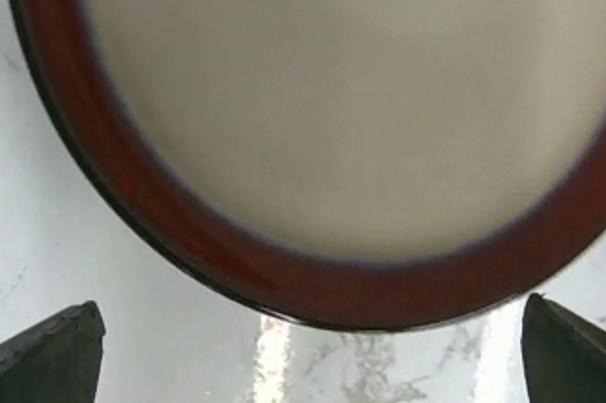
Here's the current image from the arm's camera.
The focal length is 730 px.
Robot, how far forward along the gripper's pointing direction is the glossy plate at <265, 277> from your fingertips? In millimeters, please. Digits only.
29
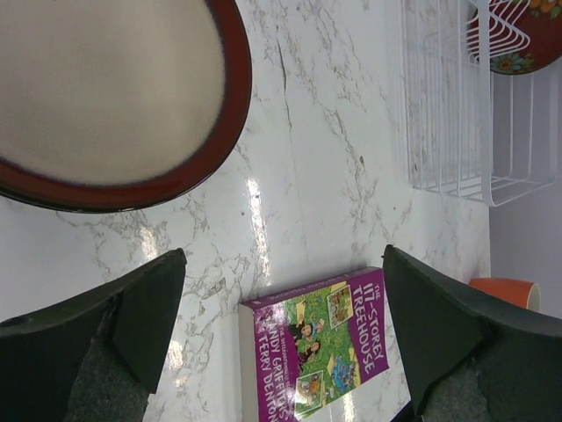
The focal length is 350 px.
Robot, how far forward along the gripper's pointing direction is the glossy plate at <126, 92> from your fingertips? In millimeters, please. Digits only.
120
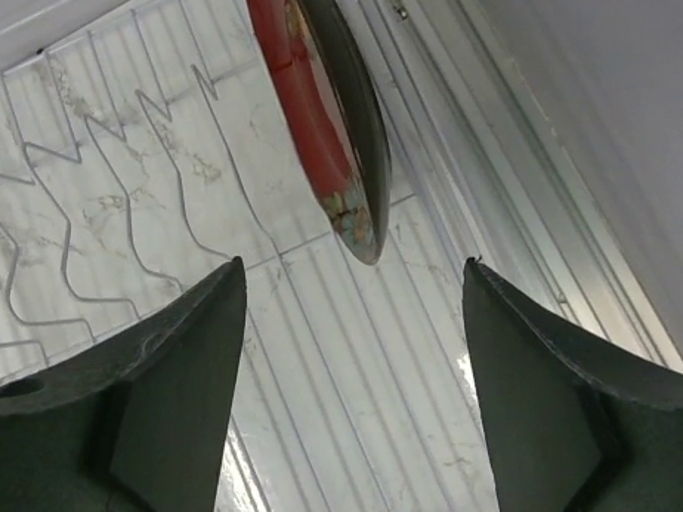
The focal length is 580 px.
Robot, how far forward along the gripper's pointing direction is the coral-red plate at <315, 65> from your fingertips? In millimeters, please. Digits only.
81
